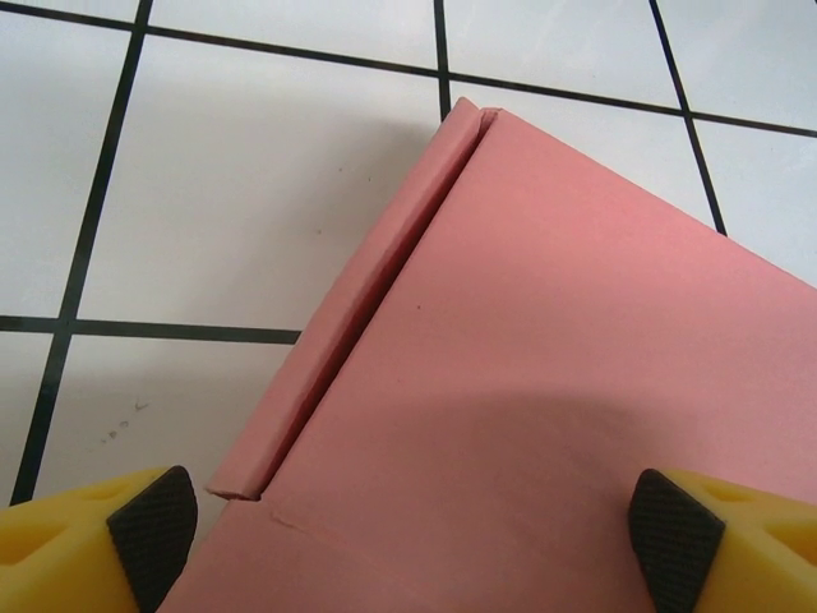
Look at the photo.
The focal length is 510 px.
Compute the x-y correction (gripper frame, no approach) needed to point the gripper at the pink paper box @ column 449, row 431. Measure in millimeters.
6 mm right, 12 mm up
